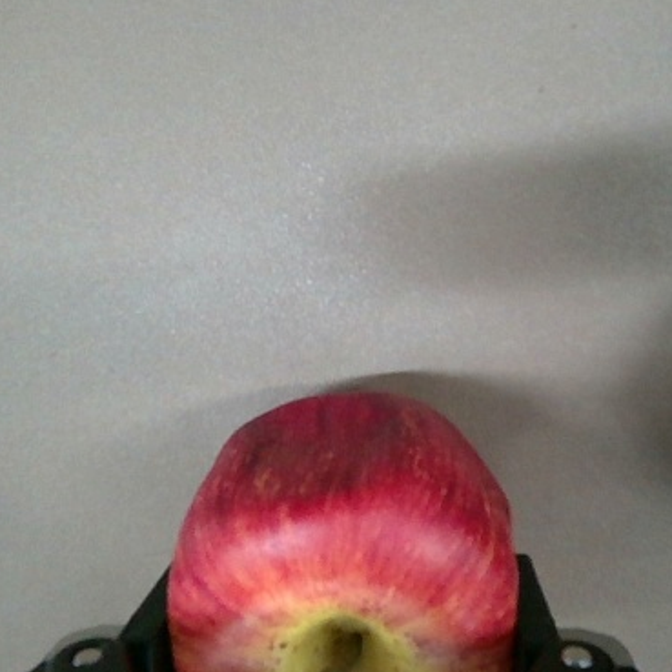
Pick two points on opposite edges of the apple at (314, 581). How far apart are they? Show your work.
True size ~ 6.1 cm
Edge pixels: (170, 581), (516, 581)
Apparent size = 516 - 170 = 346 px
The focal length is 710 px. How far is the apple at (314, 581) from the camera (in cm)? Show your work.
Depth = focal length * true size / apparent size = 710 * 6.1 / 346 = 12.5 cm
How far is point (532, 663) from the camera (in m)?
0.118
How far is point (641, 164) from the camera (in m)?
0.160
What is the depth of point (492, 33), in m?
0.161
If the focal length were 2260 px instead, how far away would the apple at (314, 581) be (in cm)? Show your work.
Depth = focal length * true size / apparent size = 2260 * 6.1 / 346 = 39.8 cm
